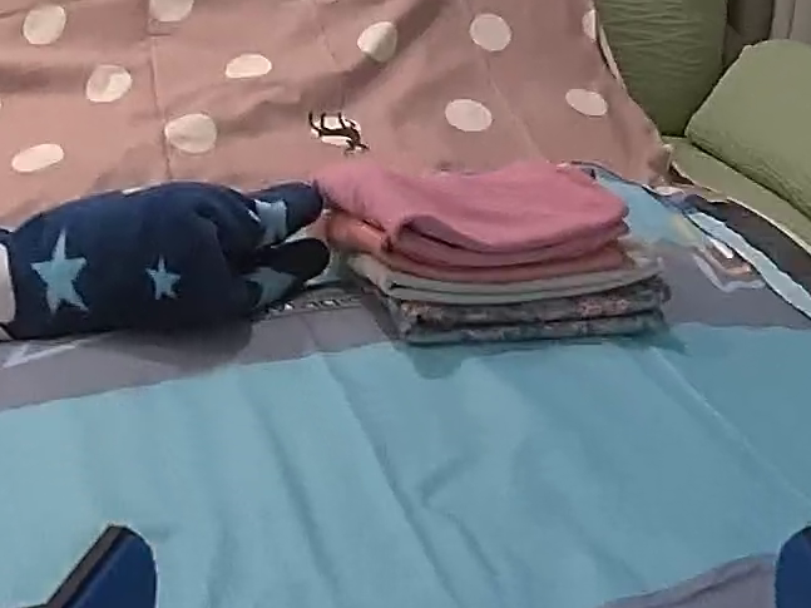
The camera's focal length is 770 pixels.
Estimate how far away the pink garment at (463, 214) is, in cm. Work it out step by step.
Physical size ≈ 20.4 cm
Endpoints: (354, 216), (626, 213)
Apparent size = √((626 - 354)² + (216 - 213)²) = 272 px
Depth = focal length · physical size / apparent size = 770 · 20.4 / 272 = 57.7 cm
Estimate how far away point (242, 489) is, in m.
0.39
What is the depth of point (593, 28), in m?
1.21
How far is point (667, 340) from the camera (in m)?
0.58
